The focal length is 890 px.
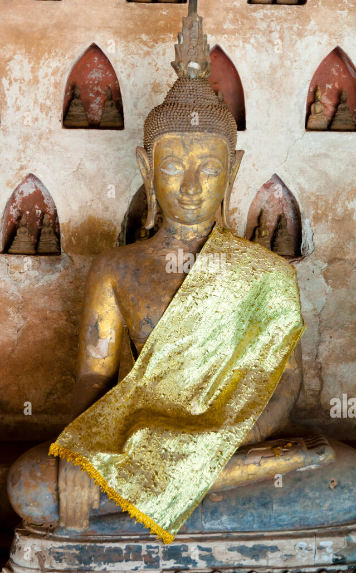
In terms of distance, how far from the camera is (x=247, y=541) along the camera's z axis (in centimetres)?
338

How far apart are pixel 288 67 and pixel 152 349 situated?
1.96 metres

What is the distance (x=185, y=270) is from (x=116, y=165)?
114 centimetres

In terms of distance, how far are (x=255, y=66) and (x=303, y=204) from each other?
78cm

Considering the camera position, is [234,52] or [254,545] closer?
[254,545]

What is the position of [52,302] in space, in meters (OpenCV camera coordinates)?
(-0.67, 0.09, 4.79)

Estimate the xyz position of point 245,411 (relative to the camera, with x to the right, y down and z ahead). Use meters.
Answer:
(0.27, 0.50, 3.57)

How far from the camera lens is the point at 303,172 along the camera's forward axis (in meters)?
4.82

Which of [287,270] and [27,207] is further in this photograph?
[27,207]

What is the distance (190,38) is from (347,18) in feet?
4.31

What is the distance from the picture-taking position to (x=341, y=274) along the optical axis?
4.83 meters

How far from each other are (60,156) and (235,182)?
3.11ft

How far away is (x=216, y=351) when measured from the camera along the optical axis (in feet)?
12.1

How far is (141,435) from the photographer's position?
3392 millimetres

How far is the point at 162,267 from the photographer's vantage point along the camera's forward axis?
3856mm

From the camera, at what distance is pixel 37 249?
4873 millimetres

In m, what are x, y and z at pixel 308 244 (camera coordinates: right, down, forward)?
(0.71, -0.23, 4.85)

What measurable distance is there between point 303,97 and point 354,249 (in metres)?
0.87

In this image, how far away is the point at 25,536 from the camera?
3397 mm

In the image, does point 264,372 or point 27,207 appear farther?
point 27,207

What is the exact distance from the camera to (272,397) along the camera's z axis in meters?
3.73
